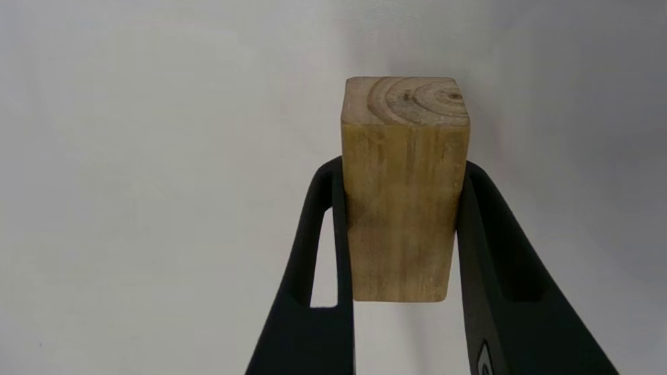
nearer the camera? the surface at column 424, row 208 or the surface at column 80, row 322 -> the surface at column 424, row 208
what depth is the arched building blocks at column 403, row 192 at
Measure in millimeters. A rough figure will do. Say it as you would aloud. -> one hundred seven millimetres
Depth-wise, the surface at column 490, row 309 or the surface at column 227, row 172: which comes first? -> the surface at column 490, row 309
